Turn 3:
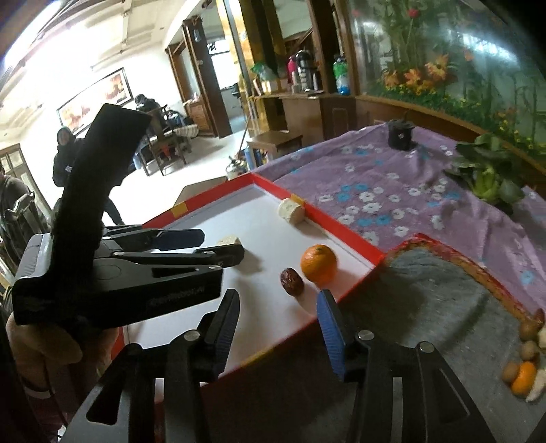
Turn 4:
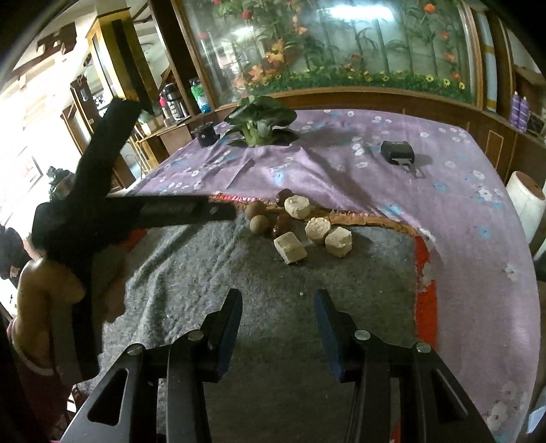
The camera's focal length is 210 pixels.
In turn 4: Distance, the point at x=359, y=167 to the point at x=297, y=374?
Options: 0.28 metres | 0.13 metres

0.28 metres

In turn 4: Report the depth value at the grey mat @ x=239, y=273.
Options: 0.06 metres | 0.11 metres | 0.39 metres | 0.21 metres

0.21 metres

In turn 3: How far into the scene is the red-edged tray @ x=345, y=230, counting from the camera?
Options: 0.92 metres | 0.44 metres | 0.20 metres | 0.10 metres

0.20 metres

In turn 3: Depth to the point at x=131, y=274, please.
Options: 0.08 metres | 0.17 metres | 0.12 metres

0.08 metres

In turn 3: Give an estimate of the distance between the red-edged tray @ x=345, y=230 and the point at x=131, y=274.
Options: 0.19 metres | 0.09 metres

0.19 metres

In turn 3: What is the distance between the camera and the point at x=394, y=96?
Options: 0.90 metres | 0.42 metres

0.90 metres

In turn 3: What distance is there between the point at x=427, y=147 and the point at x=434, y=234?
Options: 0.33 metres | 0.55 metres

0.33 metres

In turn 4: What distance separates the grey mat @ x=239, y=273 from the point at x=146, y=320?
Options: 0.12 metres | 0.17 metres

0.12 metres

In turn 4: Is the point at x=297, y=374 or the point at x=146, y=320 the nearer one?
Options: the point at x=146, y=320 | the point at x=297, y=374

the point at x=297, y=374

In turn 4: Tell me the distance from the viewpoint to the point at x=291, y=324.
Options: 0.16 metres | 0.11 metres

0.16 metres

